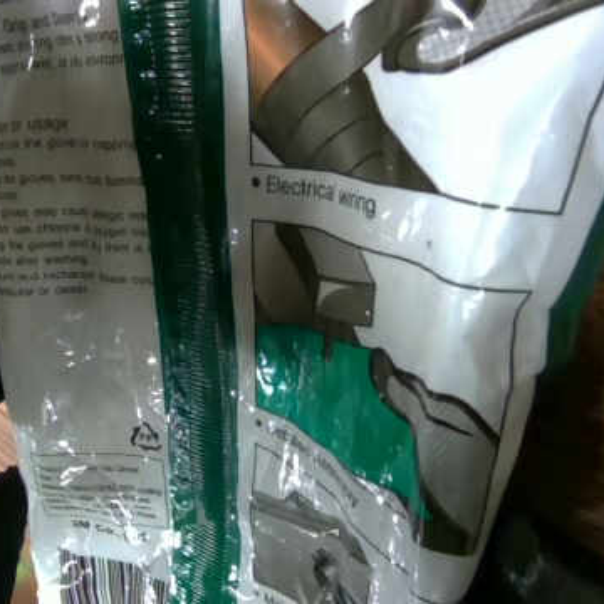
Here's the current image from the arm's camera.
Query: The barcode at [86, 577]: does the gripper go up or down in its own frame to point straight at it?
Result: down
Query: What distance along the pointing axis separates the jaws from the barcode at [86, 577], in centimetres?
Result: approx. 2.7 cm
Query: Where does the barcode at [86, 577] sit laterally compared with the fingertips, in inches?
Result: left: 1.6 in
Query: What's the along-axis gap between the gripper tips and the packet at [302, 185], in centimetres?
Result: approx. 1.1 cm
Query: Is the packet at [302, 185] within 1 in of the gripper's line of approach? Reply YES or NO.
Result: NO
